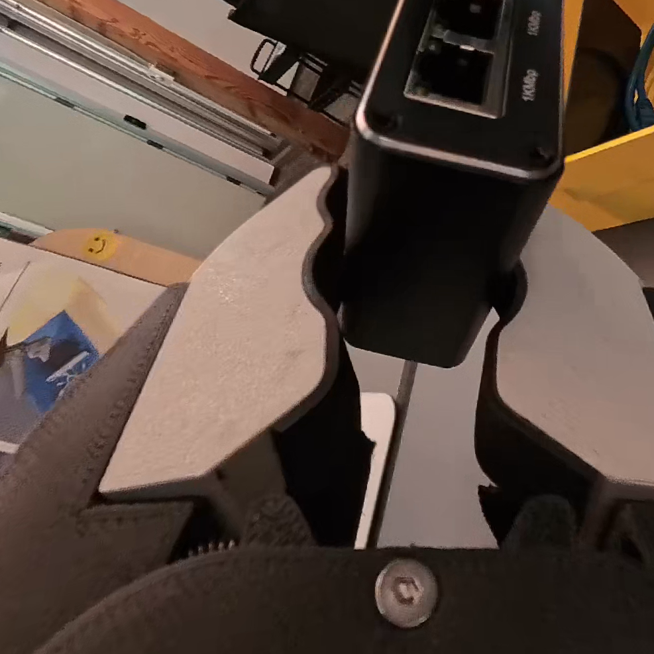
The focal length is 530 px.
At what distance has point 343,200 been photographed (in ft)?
0.40

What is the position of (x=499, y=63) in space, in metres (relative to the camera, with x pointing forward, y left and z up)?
(0.069, -0.025, 0.039)

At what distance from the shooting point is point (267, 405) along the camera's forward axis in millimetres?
78

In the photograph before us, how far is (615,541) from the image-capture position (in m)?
0.06

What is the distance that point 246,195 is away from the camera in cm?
448.2

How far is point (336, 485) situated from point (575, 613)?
19.50 inches

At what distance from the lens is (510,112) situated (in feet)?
0.21

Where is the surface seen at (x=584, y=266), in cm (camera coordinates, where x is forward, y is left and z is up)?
(8.9, -4.7, 1.1)

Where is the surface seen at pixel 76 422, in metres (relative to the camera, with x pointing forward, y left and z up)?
(0.081, 0.031, -0.010)

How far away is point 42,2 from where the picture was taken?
8.552 feet

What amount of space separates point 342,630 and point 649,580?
2.9 cm

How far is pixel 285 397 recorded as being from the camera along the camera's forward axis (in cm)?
7.8

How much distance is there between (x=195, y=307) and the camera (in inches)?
3.71

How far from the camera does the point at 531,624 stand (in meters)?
0.05
